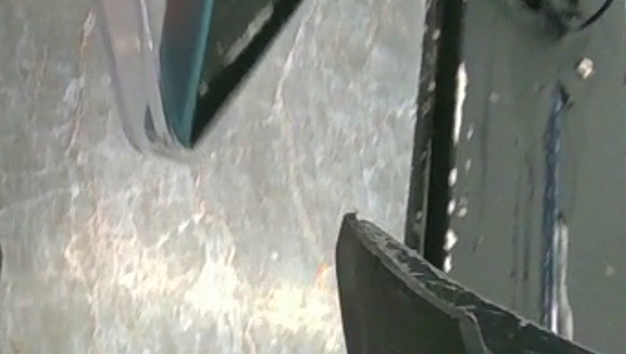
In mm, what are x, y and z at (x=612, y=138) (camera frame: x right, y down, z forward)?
(158, -22, 460)

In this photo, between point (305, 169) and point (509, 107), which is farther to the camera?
point (509, 107)

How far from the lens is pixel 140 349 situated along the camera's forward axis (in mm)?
304

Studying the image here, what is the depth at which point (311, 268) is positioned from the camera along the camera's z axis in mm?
352

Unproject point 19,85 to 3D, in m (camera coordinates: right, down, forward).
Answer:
(-0.118, -0.037, 0.305)

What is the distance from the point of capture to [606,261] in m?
0.433

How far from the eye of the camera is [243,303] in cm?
33.1

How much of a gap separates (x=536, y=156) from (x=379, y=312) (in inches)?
12.90

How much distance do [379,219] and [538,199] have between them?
9.7 centimetres

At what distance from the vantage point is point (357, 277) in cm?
13.6

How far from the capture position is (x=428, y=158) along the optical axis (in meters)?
0.402

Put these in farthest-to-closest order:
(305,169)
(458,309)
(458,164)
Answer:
1. (458,164)
2. (305,169)
3. (458,309)

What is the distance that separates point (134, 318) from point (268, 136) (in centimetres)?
10.2

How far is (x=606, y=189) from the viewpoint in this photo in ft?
1.468

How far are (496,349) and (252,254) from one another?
0.824 ft

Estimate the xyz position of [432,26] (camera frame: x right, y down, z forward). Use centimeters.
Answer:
(6.1, -8.0, 43.0)

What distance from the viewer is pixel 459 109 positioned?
0.416 metres

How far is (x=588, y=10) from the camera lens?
47.4 cm

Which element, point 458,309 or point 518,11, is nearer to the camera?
point 458,309

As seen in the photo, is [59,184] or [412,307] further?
[59,184]

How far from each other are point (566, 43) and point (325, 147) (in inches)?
6.77

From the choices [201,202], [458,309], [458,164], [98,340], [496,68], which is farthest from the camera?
[496,68]

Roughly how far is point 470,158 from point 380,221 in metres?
0.066
